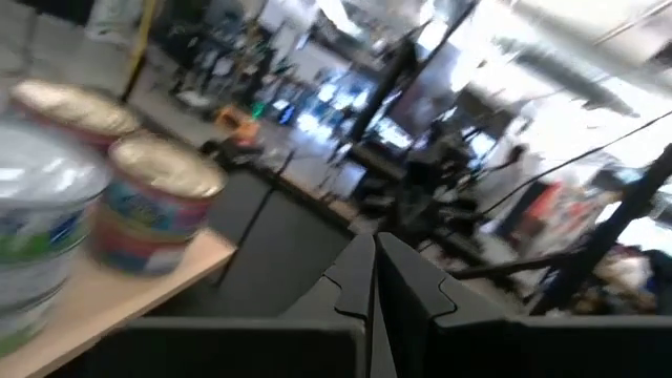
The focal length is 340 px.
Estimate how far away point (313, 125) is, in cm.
467.7
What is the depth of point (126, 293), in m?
0.244
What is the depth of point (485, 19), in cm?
400.3
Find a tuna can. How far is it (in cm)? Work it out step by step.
Position in the image: (166, 185)
Opposite edges: (114, 169), (208, 210)
Size in the image = √((208 − 114)² + (210 − 169)²) = 103 px
Physical size ≈ 7.2 cm
Distance = focal length × physical size / size in the image = 340 × 7.2 / 103 = 23.8 cm
